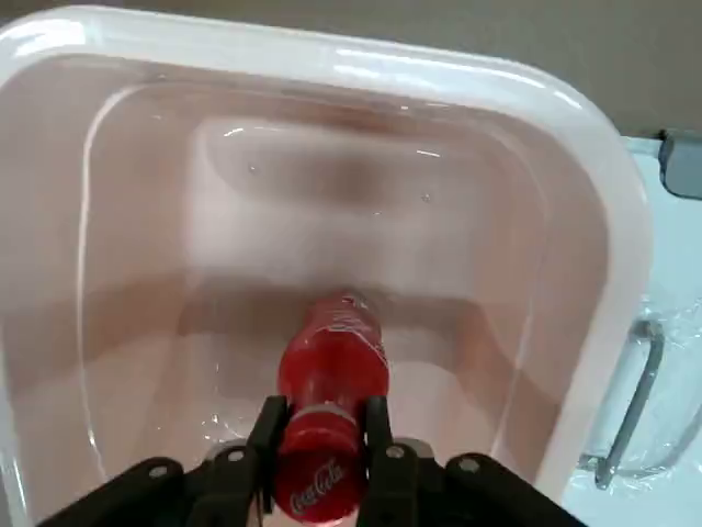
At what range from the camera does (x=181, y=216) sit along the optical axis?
27.9cm

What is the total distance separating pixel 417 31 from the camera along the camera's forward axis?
0.779 feet

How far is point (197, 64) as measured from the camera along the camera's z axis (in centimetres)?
12.4

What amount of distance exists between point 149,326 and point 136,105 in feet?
0.464

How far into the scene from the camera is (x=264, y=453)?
0.116m

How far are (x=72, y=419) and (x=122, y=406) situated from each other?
0.039 meters

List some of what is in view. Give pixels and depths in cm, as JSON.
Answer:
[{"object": "bottle", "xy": [330, 369], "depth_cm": 16.6}]

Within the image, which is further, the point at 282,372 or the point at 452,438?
the point at 452,438

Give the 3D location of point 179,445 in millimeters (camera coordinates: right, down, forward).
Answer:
(-134, 139, 326)

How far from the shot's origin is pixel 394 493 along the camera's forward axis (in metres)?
0.086

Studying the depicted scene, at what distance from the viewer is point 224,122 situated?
0.855ft

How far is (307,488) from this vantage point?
120mm

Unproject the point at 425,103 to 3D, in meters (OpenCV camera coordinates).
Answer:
(0.021, -0.047, 0.123)

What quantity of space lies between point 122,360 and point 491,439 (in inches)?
8.30

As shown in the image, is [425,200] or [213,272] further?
[213,272]

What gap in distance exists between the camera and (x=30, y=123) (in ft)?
0.495

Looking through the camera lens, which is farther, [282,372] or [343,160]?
[343,160]

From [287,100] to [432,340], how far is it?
0.597 ft
